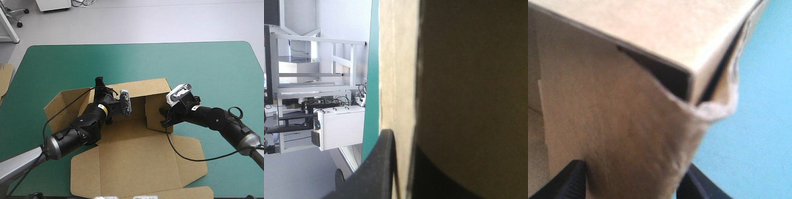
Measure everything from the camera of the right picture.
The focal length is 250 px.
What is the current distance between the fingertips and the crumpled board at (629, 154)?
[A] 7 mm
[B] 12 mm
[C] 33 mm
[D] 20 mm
C
